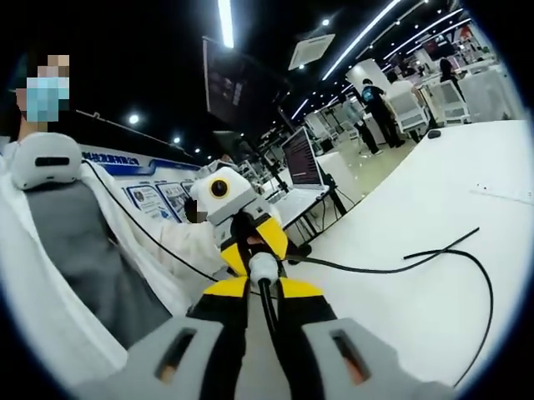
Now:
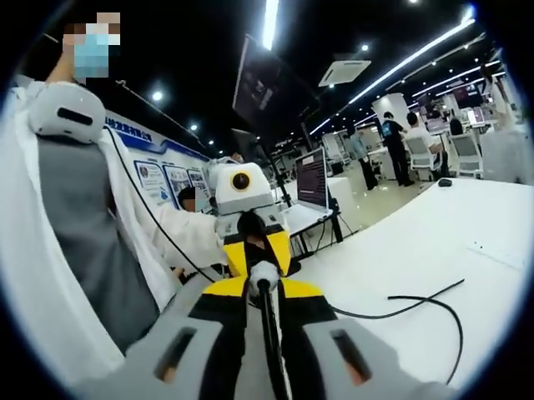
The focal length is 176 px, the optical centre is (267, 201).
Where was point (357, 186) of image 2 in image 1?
[351, 158]
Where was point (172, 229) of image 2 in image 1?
[174, 245]
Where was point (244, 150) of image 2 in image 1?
[230, 150]
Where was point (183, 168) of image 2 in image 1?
[176, 183]
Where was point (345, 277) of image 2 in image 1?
[355, 248]
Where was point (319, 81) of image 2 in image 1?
[288, 65]
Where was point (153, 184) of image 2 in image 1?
[151, 206]
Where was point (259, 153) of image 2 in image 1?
[246, 149]
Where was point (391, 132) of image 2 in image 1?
[373, 97]
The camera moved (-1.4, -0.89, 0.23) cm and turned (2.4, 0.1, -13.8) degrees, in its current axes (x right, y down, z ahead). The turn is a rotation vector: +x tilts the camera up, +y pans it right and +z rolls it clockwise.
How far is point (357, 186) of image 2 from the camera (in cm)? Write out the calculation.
Same point in image 1: (351, 158)
Lens distortion: too large to triangulate
Estimated depth ≈ 427.3 cm
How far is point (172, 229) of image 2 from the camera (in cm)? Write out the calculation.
Same point in image 1: (174, 245)
Lens distortion: too large to triangulate
Estimated depth ≈ 32.5 cm
